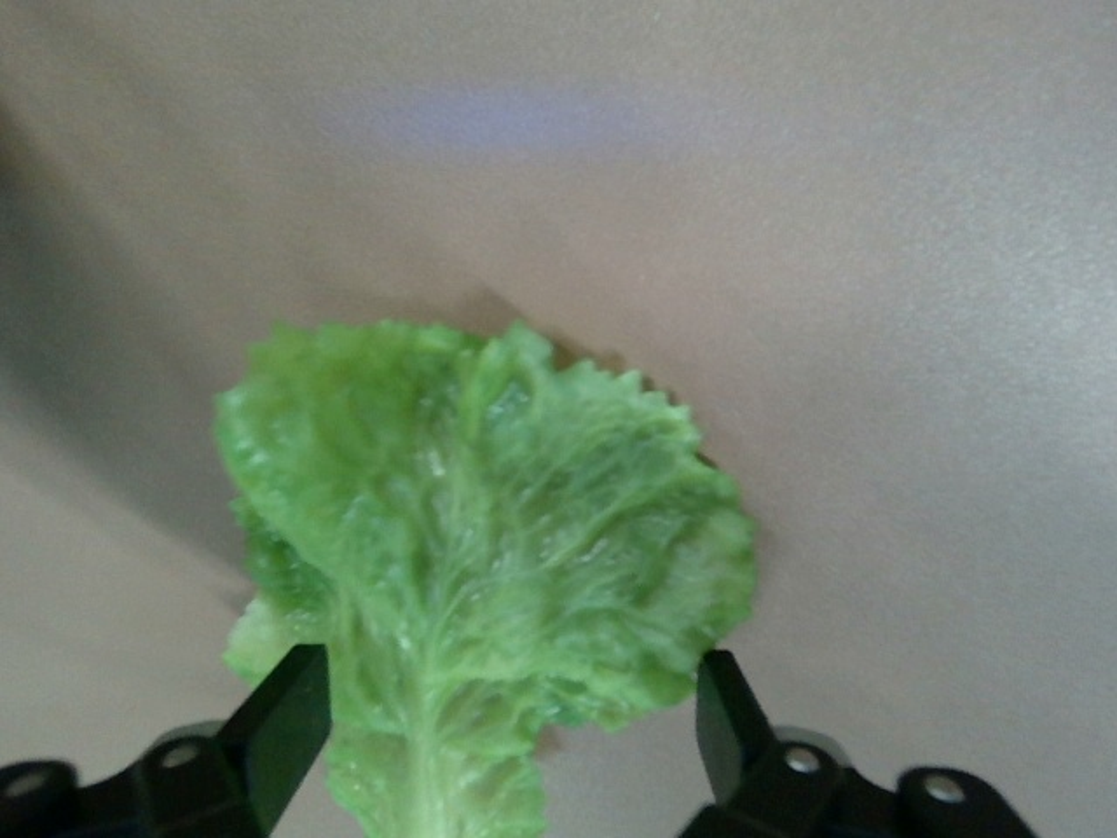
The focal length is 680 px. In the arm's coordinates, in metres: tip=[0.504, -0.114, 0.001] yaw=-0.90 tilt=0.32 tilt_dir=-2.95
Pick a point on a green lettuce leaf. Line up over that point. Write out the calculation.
Green lettuce leaf: pixel (501, 533)
Going straight down, the gripper lands at: (518, 667)
Gap right in the image: about 0.002 m
Gap up in the image: about 0.048 m
Image right, in the arm's axes = (cos(yaw), sin(yaw)) = (cos(-0.90), sin(-0.90)) = (0.622, -0.783)
Image up, in the arm's axes = (-sin(yaw), cos(yaw)) = (0.783, 0.622)
Move = gap right * image right + gap up * image up = 0.002 * (0.622, -0.783) + 0.048 * (0.783, 0.622) = (0.039, 0.028) m
Goal = tip + move = (0.504, -0.114) + (0.039, 0.028) = (0.543, -0.086) m
Length of the move = sqrt(0.039^2 + 0.028^2) = 0.048 m
Lined up to begin with (within 0.02 m)? 0.048 >= 0.02, so no
